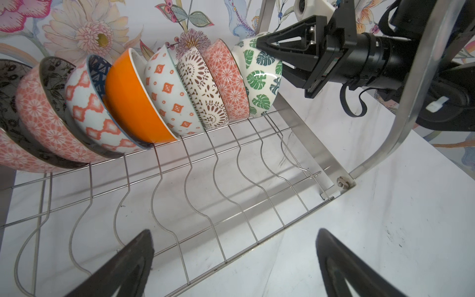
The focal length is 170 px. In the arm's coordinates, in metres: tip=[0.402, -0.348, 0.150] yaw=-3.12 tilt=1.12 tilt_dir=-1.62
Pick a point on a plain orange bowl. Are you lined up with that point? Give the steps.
Plain orange bowl: pixel (133, 103)
Going straight down, the gripper lands at: (219, 260)
Offset right in the picture ≈ -0.100 m
Offset up in the picture ≈ 0.116 m
Picture right, in the arm's axes = (cos(yaw), sin(yaw)) = (cos(-3.12), sin(-3.12)) = (-1.000, -0.022)
Picture up, in the arm's axes = (-sin(yaw), cos(yaw)) = (0.022, -1.000)
Move = offset right × picture right + offset up × picture up = -0.100 × (-1.000, -0.022) + 0.116 × (0.022, -1.000) = (0.103, -0.114) m
Target = tip + move = (0.402, -0.348) + (0.103, -0.114) = (0.505, -0.462) m
Distance to move = √(0.103² + (-0.114)²) = 0.154 m
Lined up (within 0.02 m)? 0.154 ≥ 0.02, so no
